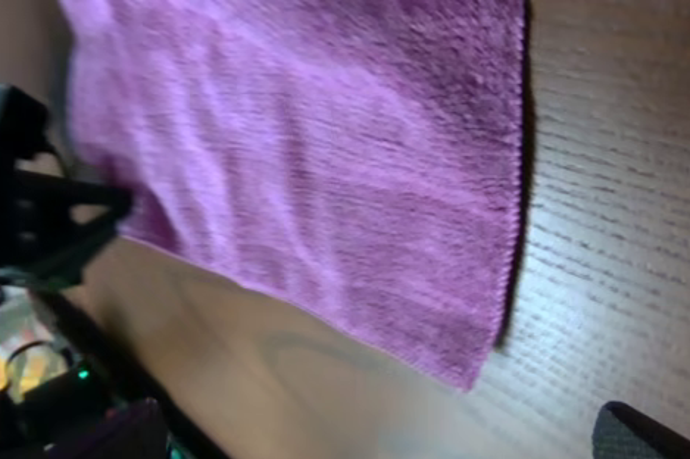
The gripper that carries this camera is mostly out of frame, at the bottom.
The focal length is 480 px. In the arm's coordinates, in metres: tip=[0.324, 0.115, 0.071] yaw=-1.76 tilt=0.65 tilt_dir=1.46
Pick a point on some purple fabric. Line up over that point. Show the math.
Purple fabric: at (300, 124)
Going straight down, the gripper lands at: (532, 275)
Gap right in the picture ≈ -0.101 m
Gap up in the picture ≈ 0.036 m
Picture right, in the arm's axes = (cos(yaw), sin(yaw)) = (cos(-1.76), sin(-1.76)) = (-0.188, -0.982)
Picture up, in the arm's axes = (-sin(yaw), cos(yaw)) = (0.982, -0.188)
Move = gap right · picture right + gap up · picture up = -0.101 · (-0.188, -0.982) + 0.036 · (0.982, -0.188) = (0.054, 0.092) m
Target = tip + move = (0.324, 0.115) + (0.054, 0.092) = (0.378, 0.207) m
Distance to move = √(0.054² + 0.092²) = 0.107 m
Lined up before the move (within 0.02 m)? 0.107 ≥ 0.02, so no
